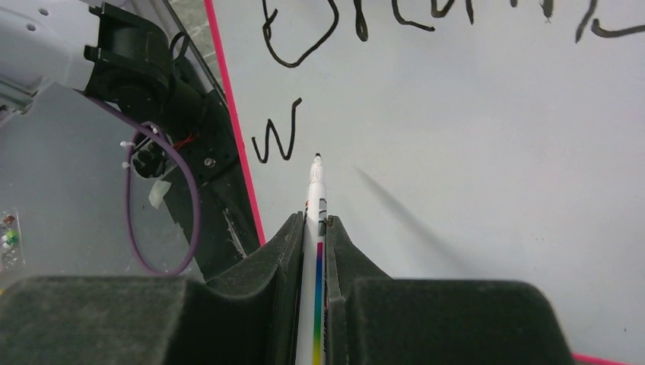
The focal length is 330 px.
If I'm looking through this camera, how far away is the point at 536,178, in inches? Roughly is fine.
Somewhere near 7 inches.
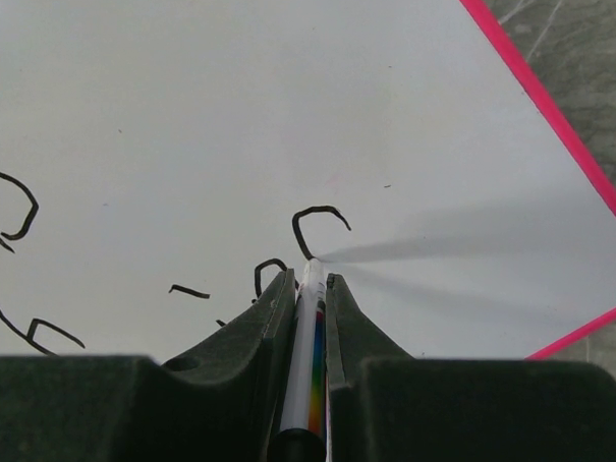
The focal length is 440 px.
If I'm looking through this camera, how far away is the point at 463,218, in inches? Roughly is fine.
Somewhere near 7 inches.
